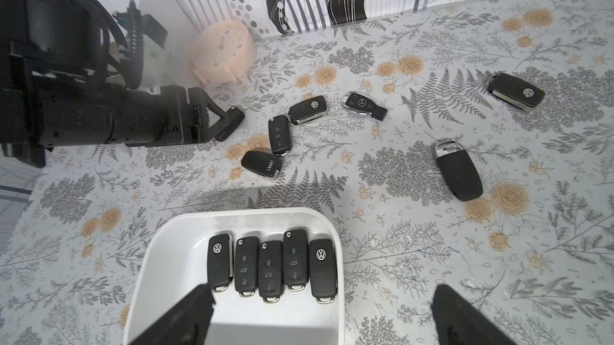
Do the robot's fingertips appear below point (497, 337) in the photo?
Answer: no
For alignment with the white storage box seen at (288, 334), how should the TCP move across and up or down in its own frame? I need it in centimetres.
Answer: left by 4.2 centimetres; down by 20.4 centimetres
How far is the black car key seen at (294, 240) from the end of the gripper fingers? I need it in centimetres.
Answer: approximately 21.3 centimetres
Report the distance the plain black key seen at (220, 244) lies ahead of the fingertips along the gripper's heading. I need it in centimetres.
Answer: approximately 17.7 centimetres
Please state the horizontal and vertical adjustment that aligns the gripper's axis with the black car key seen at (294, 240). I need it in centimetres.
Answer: left by 3.8 centimetres; down by 12.7 centimetres
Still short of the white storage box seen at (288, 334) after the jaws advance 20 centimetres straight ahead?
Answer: no
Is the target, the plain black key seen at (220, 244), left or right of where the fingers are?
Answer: left
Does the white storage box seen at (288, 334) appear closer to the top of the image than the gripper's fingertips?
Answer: no
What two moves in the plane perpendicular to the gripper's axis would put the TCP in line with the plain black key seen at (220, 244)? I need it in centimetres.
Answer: left by 14.4 centimetres; down by 14.5 centimetres
